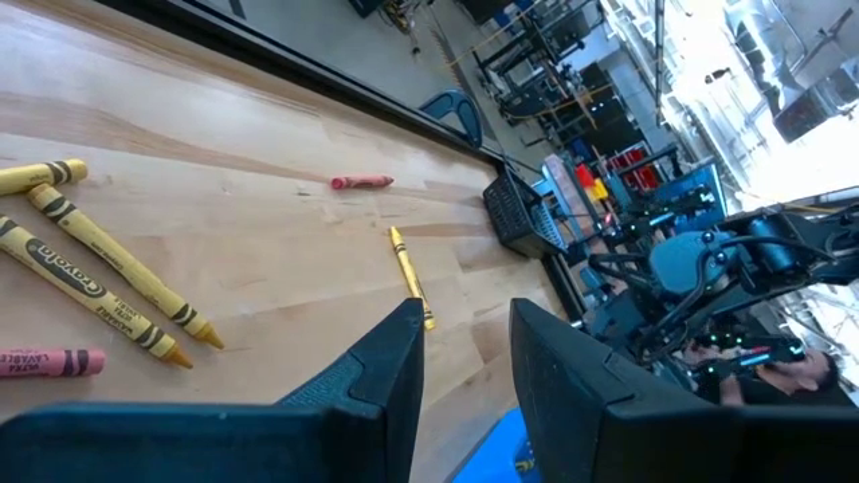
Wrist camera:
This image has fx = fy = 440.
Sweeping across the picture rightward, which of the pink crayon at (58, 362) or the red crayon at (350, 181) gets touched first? the pink crayon
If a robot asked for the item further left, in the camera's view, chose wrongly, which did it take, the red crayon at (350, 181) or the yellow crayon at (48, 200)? the red crayon
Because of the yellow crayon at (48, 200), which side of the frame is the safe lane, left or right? right
